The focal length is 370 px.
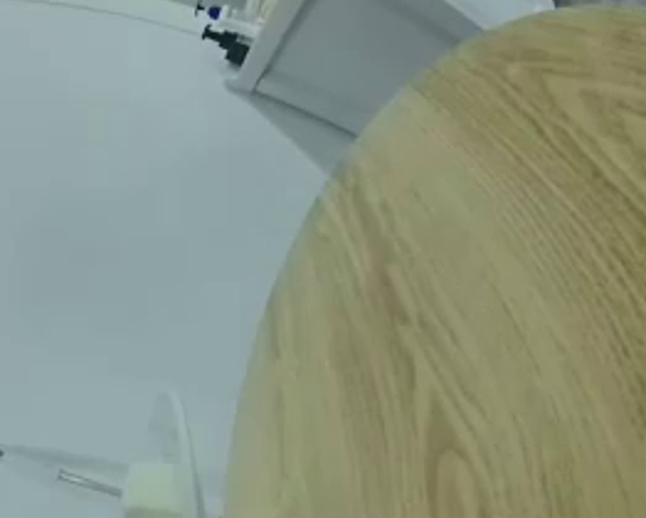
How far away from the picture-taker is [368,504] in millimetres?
185

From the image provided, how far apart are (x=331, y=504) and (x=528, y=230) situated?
19.3 centimetres

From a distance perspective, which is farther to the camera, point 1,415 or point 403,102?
point 1,415

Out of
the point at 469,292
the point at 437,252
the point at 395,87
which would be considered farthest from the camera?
the point at 395,87

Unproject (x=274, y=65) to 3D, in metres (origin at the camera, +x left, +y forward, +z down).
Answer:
(0.082, 0.804, -0.415)

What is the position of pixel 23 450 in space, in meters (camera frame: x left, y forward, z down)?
(0.601, 0.519, 0.363)

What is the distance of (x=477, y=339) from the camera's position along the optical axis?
0.17m

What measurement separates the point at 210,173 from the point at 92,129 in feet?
0.90

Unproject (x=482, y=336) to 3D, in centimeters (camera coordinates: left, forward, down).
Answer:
(-7.4, 17.2, 3.2)

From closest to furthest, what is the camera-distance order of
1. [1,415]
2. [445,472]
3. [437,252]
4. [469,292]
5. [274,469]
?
[445,472] < [469,292] < [437,252] < [274,469] < [1,415]

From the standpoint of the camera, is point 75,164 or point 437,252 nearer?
point 437,252

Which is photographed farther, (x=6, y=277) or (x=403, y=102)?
(x=6, y=277)

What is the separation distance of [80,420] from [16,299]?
0.29 m

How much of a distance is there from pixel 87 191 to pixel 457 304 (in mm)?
756

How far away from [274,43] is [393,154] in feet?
1.90

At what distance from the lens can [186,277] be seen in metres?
0.75

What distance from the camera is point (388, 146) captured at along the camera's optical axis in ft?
1.03

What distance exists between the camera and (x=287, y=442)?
300 millimetres

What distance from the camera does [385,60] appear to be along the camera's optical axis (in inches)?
29.82

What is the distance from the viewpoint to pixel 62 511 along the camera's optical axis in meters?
0.53

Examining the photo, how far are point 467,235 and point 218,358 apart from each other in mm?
660

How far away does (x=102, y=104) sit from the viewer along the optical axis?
738 millimetres

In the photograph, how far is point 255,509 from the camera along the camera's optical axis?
1.009ft
